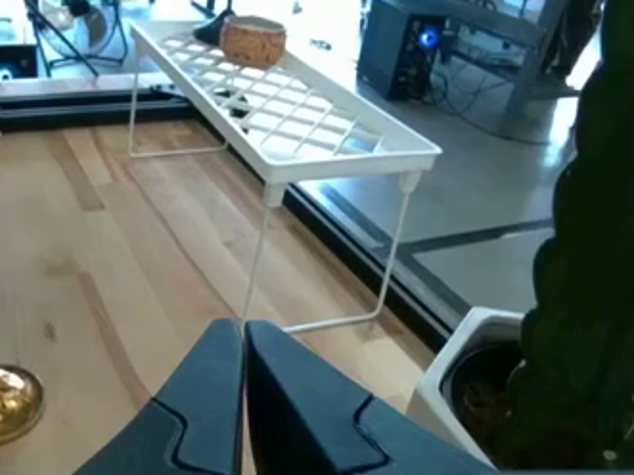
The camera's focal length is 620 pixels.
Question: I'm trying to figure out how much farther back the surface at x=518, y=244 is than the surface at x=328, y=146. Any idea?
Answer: 2.06 m farther.

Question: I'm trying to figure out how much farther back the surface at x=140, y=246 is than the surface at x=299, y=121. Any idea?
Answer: 0.08 m farther.

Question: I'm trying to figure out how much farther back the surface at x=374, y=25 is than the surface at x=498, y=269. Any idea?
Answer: 1.36 m farther.

